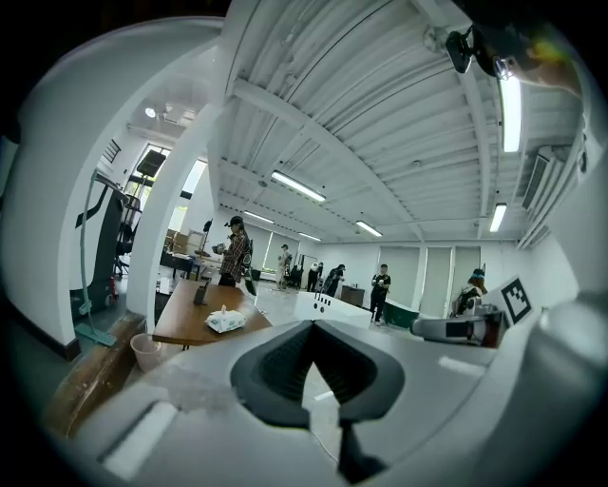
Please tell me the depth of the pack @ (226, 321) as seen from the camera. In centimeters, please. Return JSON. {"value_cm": 56.7}
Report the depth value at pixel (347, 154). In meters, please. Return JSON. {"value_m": 1.759}
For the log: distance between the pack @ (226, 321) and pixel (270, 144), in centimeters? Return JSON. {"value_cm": 250.7}
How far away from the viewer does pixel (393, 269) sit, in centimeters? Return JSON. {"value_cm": 433.6}
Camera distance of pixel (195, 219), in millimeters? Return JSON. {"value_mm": 4905}
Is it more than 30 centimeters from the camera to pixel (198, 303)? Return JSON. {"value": true}
